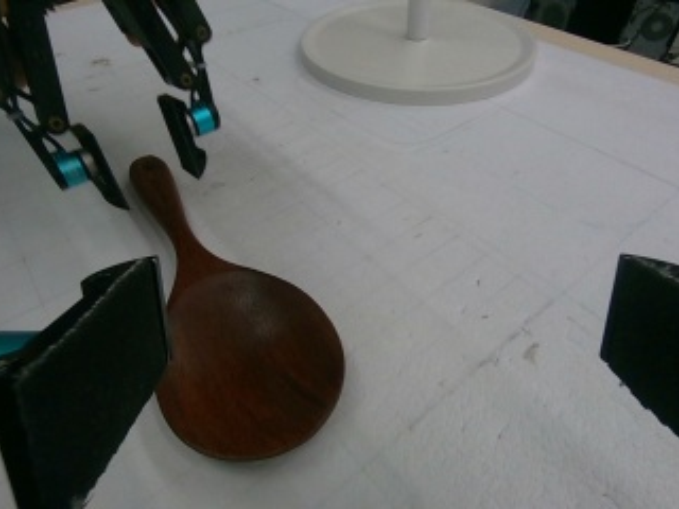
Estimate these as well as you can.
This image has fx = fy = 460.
which is nearer, the point at <631, 308> or the point at <340, 281>
Format: JSON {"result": "point at <631, 308>"}
